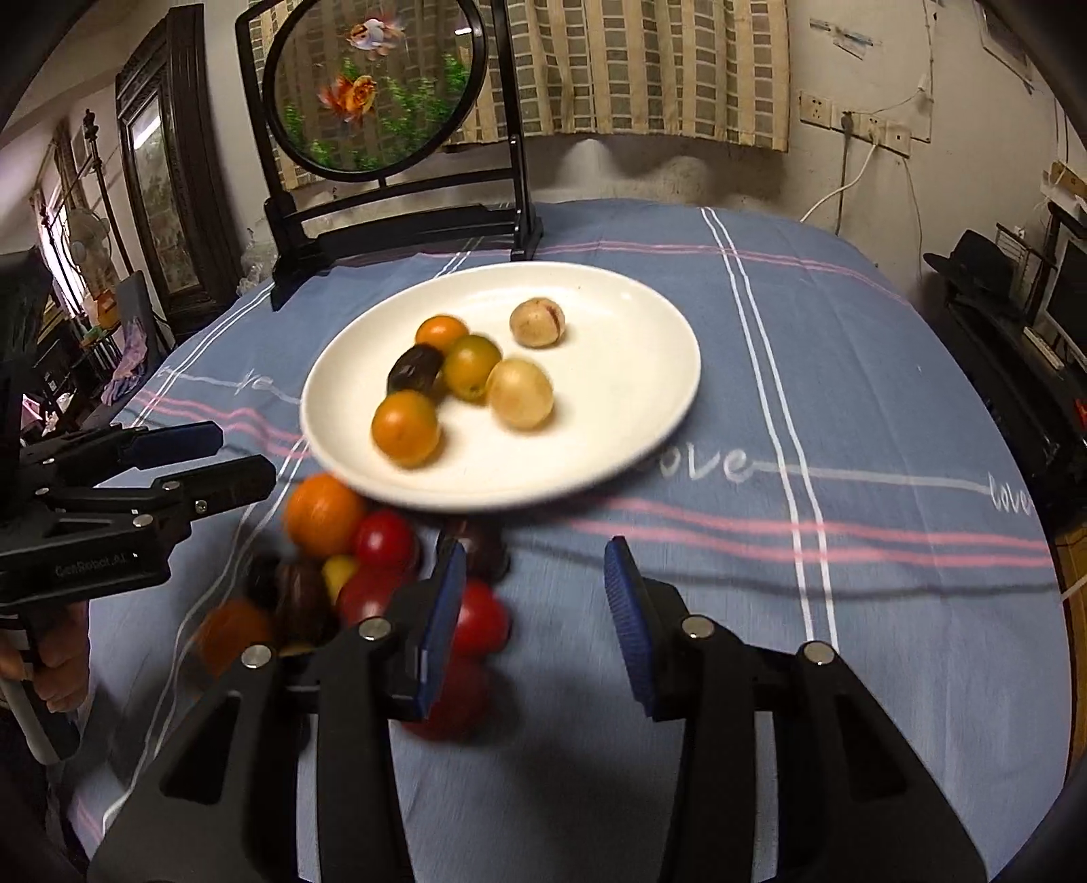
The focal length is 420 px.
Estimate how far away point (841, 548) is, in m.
0.154
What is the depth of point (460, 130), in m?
0.744
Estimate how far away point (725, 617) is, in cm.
14.8
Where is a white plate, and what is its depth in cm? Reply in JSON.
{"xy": [624, 369], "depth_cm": 26.4}
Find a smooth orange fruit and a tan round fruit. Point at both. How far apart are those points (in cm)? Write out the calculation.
Smooth orange fruit: at (323, 516), depth ≈ 17.4 cm
Tan round fruit: at (518, 388), depth ≈ 21.6 cm
Gap in the image plane ≈ 11.0 cm
Depth gap = 21.6 − 17.4 = 4.2 cm
Straight-line distance = √(gap in the image plane² + depth gap²) = √(11.0² + 4.2²) = 11.8 cm
